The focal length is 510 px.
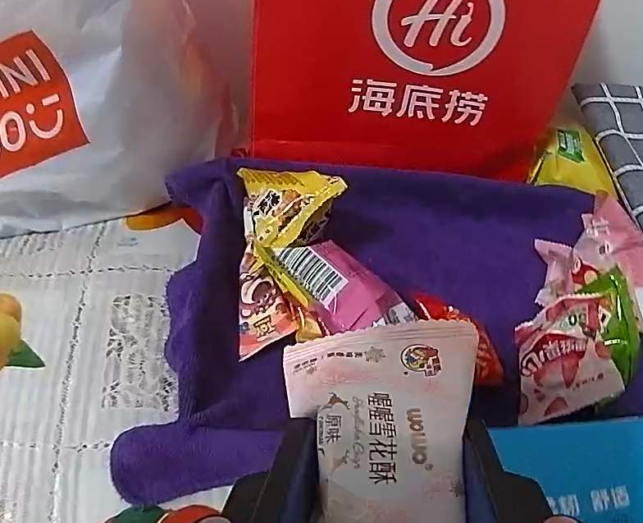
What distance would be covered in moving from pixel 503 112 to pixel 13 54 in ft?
1.060

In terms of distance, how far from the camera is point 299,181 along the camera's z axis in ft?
0.926

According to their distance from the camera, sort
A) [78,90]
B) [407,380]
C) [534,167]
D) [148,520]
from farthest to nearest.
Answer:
[534,167]
[78,90]
[148,520]
[407,380]

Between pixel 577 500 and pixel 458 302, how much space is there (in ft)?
0.542

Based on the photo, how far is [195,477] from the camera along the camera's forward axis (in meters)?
0.215

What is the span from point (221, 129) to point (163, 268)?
0.379ft

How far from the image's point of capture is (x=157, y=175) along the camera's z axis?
330 millimetres

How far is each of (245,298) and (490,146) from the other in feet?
0.696

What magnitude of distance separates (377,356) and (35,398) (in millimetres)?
223

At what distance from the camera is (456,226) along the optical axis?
14.57 inches

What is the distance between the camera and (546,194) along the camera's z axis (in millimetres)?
371

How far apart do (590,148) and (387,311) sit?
29.4 cm

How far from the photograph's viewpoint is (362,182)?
0.358m

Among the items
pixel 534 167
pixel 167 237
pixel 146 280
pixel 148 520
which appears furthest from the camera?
pixel 534 167

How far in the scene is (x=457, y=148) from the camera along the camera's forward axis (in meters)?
0.359

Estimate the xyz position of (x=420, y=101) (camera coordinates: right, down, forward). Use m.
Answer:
(0.065, -0.110, 0.329)

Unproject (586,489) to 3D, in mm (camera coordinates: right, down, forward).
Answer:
(113, 98, 180)

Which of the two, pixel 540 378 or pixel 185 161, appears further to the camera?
pixel 185 161

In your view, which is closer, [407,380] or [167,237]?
[407,380]

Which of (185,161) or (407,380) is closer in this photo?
(407,380)

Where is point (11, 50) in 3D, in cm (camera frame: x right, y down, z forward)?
(-17.7, -12.0, 22.7)

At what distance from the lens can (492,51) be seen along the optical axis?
299 mm

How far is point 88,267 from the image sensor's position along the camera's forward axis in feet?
1.036
